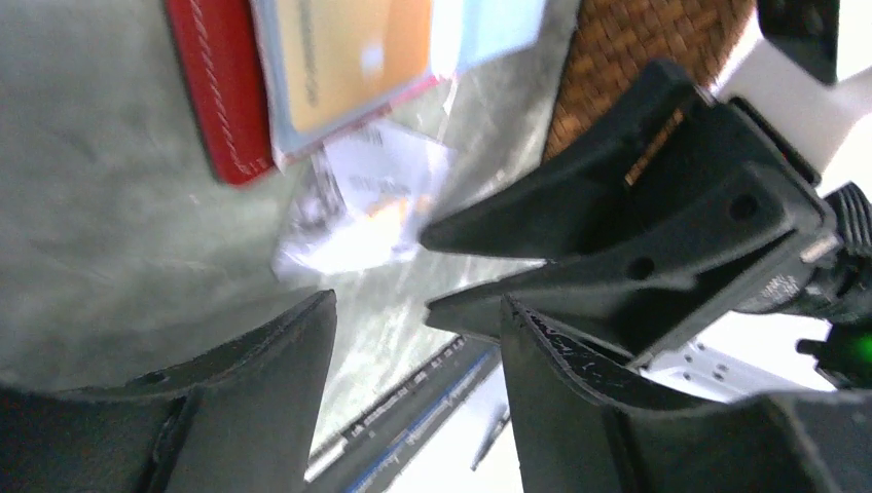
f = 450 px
Prompt: Should the robot move its gripper left or right to get away from the dark red card holder at 213,26? Answer in JSON.
Response: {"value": "right"}

Prompt: Along the horizontal axis of the image, is the dark red card holder at 213,26 left or right of the tan-orange credit card? Answer in JSON.
Response: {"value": "left"}

